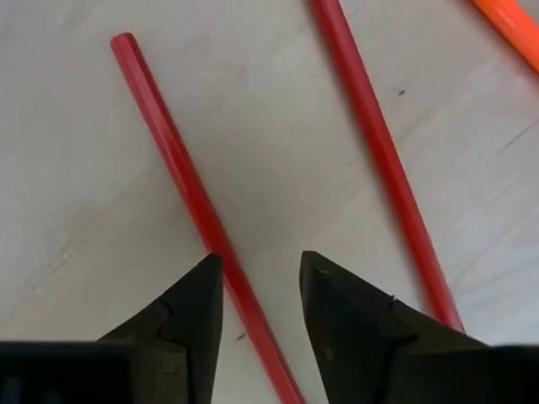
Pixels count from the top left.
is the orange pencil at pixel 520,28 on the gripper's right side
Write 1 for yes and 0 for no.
1
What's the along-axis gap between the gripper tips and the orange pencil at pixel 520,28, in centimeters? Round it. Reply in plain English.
The fingertips would draw even with the orange pencil at pixel 520,28 after a forward move of 3 centimeters.
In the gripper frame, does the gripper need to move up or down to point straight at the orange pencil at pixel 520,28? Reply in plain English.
In the tool frame, pointing straight at the orange pencil at pixel 520,28 requires the gripper to move up.
